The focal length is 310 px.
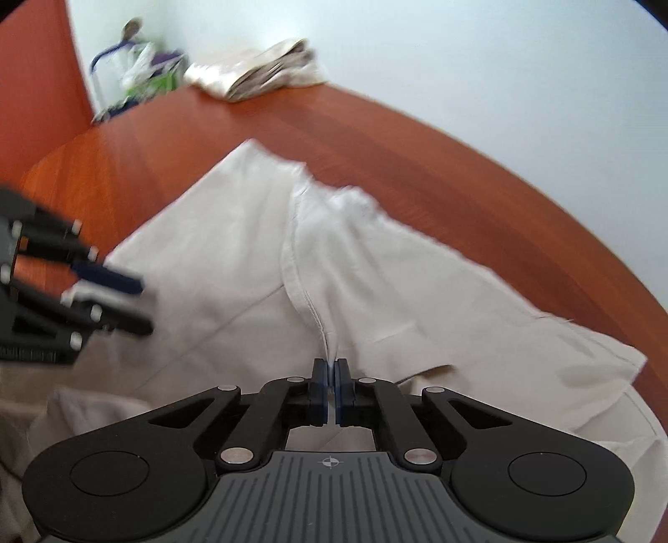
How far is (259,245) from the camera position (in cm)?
23.8

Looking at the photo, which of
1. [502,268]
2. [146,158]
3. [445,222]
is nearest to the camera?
[502,268]

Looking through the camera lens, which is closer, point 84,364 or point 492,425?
point 492,425

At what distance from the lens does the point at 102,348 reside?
0.594 feet

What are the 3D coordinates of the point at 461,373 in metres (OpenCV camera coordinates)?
(0.080, 0.052, 0.173)

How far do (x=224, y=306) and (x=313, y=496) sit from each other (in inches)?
6.89

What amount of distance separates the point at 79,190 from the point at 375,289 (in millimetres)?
436

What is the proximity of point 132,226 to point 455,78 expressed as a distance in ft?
1.385

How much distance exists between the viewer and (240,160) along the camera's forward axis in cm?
30.6

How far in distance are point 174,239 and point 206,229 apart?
30 millimetres

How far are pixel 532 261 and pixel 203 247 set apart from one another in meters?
0.283

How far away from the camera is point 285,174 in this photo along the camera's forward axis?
0.298m

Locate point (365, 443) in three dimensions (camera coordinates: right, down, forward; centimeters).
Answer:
(1.9, 8.3, 15.2)

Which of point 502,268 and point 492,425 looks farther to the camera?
point 502,268

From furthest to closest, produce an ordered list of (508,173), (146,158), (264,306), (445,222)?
(146,158) > (508,173) > (445,222) > (264,306)

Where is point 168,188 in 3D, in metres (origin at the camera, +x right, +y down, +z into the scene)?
(-0.182, -0.112, 0.301)

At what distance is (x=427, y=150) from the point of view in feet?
1.114

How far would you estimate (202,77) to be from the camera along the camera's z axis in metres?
0.487

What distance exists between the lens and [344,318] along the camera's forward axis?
197mm

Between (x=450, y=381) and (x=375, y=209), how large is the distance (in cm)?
16.2

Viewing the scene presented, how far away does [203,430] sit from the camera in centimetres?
6.3

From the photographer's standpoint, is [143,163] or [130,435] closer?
[130,435]

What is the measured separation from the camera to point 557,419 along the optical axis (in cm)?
14.9
